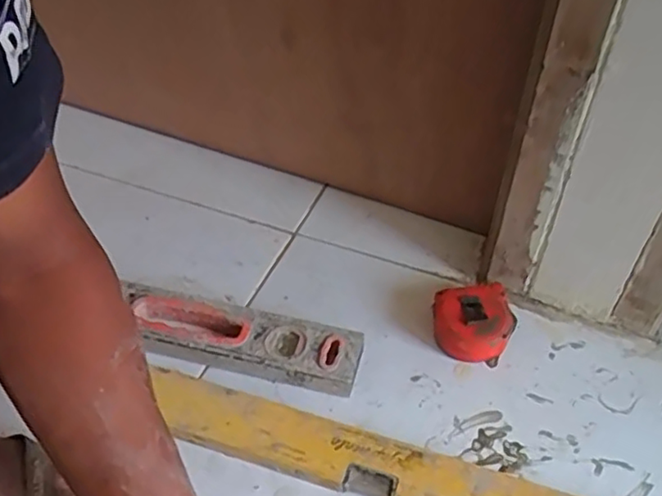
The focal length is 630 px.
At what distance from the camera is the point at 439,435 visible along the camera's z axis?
0.558 meters

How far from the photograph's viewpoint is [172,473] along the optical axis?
0.404 metres

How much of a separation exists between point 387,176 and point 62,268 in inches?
16.96

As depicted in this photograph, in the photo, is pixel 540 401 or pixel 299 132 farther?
pixel 299 132

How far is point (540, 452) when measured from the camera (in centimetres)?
54.4

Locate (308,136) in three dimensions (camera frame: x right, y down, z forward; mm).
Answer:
(-27, -134, 754)

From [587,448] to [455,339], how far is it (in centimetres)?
14.9

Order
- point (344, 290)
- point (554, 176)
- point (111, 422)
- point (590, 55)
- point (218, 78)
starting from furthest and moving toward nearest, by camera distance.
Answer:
point (218, 78)
point (344, 290)
point (554, 176)
point (590, 55)
point (111, 422)

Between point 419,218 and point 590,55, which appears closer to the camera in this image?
point 590,55

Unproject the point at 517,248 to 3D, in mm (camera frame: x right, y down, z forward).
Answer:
(188, 0, 621)

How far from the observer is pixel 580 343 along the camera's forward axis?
24.59 inches

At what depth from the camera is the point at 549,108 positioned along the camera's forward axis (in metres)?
0.507

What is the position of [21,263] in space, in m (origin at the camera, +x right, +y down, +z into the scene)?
(-0.187, 0.009, 0.390)

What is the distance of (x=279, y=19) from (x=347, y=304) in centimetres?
31.0

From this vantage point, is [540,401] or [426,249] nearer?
[540,401]

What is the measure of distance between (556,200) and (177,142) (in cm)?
48.8

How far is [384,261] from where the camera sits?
27.59 inches

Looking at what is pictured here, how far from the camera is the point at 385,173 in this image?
0.743 metres

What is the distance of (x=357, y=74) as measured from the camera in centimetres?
66.8

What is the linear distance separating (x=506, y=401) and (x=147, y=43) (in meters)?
0.556

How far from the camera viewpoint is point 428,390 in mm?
590

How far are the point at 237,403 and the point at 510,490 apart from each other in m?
0.241

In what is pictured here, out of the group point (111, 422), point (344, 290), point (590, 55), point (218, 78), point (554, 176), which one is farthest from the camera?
point (218, 78)
